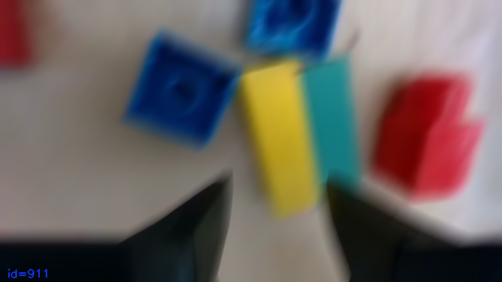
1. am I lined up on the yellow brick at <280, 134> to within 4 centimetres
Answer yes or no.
yes
